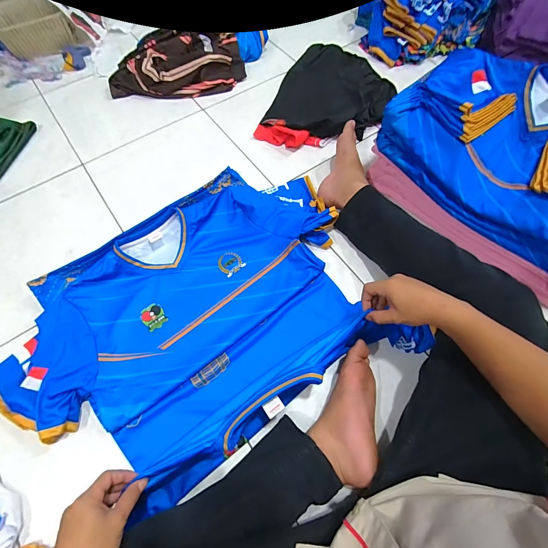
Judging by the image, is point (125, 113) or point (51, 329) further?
point (125, 113)

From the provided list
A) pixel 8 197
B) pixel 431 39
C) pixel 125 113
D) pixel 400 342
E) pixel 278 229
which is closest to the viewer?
pixel 400 342

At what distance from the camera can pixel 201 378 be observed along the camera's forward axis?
0.608 meters

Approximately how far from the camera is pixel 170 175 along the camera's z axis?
82.8 centimetres

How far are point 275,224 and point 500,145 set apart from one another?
20.47 inches

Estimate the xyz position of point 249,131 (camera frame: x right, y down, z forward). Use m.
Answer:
(-0.073, -0.425, 0.890)

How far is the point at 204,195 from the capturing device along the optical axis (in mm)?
764

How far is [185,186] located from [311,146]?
1.244ft

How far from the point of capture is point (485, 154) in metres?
0.651

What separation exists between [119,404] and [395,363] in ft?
1.816

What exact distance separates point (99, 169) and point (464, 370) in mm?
978

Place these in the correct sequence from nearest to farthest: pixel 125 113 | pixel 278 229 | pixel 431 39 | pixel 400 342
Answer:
pixel 400 342 → pixel 278 229 → pixel 125 113 → pixel 431 39

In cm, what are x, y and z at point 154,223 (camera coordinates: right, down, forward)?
(-28.5, -12.0, 71.3)

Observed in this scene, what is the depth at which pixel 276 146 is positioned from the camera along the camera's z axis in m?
0.874

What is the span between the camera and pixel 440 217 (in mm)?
737

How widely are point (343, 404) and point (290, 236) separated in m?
0.370

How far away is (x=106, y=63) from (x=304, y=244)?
3.146 ft

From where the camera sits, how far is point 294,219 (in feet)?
2.300

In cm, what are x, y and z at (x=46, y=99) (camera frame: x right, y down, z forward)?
(-71.9, -55.1, 94.4)

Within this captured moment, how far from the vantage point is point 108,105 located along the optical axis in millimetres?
923

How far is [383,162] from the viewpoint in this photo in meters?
0.758

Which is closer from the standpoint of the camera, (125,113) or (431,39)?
(125,113)

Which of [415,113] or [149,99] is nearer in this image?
[415,113]
